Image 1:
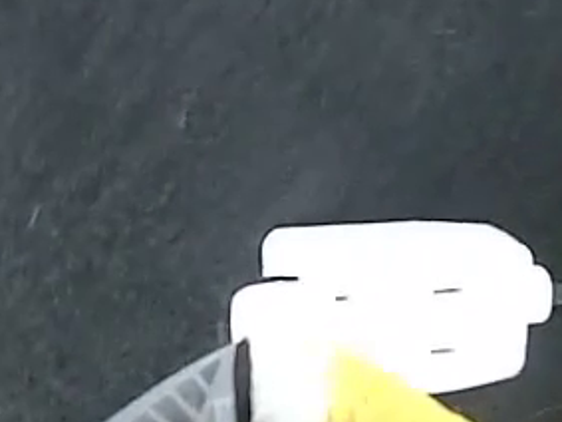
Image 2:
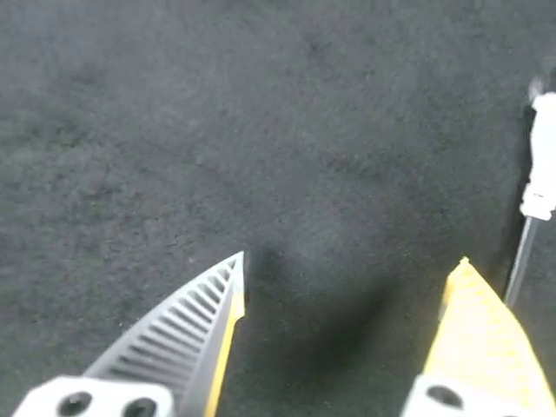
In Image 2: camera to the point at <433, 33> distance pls 13.1 cm
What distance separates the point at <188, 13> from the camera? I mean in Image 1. 16.9 cm
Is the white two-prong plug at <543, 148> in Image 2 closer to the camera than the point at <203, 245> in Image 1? yes
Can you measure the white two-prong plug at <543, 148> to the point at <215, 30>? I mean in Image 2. 11.8 cm
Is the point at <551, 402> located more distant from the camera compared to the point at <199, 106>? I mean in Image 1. yes
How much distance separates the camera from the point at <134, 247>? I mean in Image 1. 17.6 cm
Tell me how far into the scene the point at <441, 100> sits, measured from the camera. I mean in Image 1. 18.2 cm
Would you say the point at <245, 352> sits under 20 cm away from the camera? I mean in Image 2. yes
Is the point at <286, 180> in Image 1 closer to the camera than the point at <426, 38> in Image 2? no
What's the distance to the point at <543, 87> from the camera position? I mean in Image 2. 13.8 cm
